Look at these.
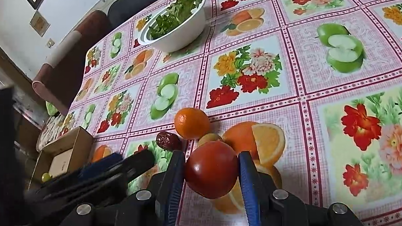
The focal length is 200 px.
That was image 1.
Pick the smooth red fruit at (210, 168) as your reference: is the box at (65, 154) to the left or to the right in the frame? left
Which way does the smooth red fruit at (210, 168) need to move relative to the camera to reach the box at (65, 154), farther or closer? farther
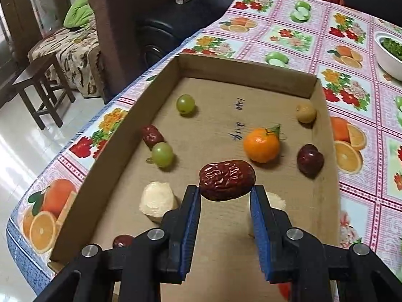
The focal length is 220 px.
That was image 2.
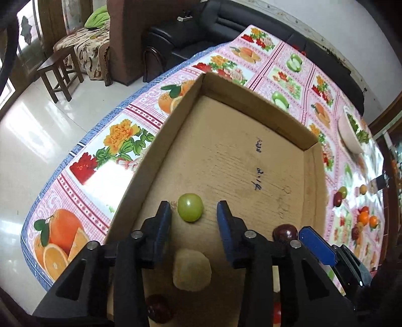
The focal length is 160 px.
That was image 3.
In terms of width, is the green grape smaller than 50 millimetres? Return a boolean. true
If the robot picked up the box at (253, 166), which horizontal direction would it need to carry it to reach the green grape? left
